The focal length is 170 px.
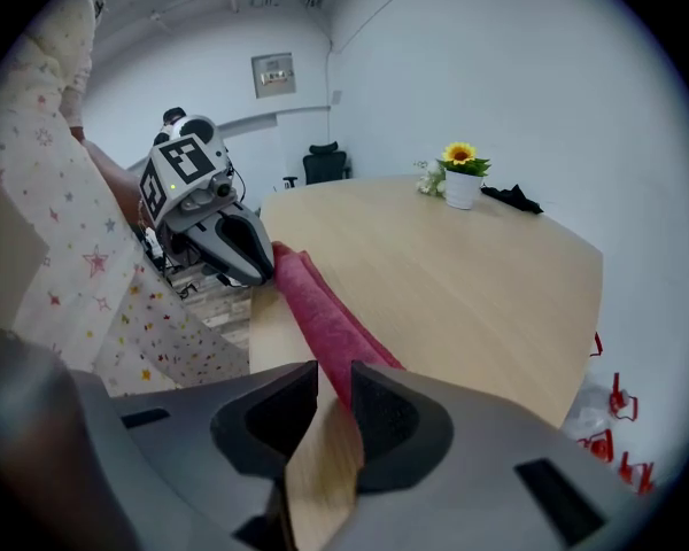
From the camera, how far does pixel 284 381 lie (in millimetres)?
69

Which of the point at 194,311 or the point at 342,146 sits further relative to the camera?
the point at 342,146

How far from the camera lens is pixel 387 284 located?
20.9cm

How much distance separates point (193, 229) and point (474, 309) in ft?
1.053

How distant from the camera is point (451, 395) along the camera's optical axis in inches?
2.16

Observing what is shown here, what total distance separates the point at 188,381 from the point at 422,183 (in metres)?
0.765

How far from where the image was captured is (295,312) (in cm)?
16.3

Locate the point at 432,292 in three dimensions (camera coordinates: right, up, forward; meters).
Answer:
(0.104, -0.019, 0.194)

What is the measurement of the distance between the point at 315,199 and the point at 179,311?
1.623 ft

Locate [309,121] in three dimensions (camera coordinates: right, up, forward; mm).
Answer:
(-401, 1871, 1674)

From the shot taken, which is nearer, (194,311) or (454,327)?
(454,327)

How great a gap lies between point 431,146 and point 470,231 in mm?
915

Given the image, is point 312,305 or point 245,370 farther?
point 245,370

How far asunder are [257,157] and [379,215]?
2.203m

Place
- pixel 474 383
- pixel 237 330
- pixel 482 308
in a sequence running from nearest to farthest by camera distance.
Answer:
pixel 474 383
pixel 482 308
pixel 237 330

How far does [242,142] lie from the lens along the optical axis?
1.591 metres

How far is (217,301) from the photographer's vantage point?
127.6cm

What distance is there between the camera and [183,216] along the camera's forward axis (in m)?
0.138

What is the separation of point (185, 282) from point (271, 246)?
2.095 meters

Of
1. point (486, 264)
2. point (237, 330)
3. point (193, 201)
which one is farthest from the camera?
point (237, 330)

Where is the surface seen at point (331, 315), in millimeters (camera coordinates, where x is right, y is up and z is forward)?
(-12, -35, 152)

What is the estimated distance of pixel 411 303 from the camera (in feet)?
0.598

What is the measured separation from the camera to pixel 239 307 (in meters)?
1.223
